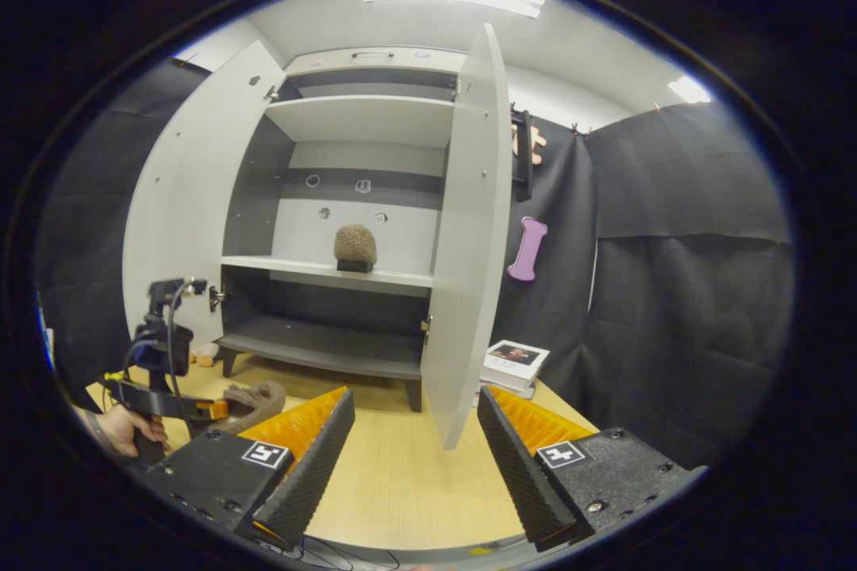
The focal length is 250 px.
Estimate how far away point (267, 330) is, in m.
0.560
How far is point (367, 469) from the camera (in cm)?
30.9
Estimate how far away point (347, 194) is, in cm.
68.7
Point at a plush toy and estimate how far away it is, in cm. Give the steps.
Pixel: (354, 239)
Edge pixels: (334, 248), (375, 248)
Size in the image = 375 - 334 = 41 px
Physical size: about 7.0 cm
Depth = focal length * physical size / size in the image = 250 * 7.0 / 41 = 42.7 cm
